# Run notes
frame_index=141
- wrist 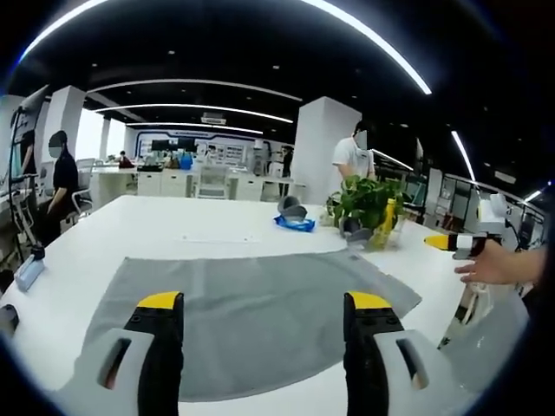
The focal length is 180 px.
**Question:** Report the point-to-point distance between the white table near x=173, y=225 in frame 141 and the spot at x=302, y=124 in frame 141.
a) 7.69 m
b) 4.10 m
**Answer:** b) 4.10 m

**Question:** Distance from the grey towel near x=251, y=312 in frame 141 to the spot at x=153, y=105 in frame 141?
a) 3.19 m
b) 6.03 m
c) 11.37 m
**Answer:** b) 6.03 m

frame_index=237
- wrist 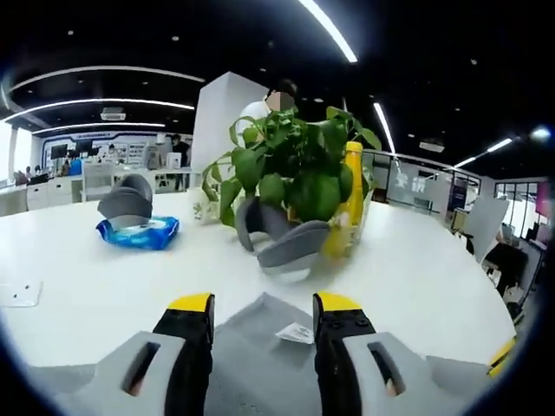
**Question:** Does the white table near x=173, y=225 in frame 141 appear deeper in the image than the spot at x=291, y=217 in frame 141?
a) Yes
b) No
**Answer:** b) No

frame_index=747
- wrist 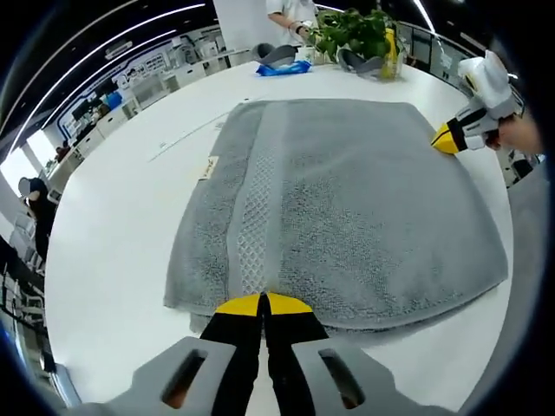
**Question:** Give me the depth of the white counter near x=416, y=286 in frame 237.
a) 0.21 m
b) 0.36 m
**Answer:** a) 0.21 m

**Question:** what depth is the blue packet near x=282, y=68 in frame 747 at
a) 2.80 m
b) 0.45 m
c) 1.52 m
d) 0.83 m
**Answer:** b) 0.45 m

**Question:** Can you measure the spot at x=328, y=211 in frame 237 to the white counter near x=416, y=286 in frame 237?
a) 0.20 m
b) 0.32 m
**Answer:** a) 0.20 m

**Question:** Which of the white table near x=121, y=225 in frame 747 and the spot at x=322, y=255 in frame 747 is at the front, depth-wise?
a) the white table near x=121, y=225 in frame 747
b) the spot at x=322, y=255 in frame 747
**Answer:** b) the spot at x=322, y=255 in frame 747

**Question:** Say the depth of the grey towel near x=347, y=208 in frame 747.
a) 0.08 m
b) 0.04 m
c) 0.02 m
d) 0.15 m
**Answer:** d) 0.15 m

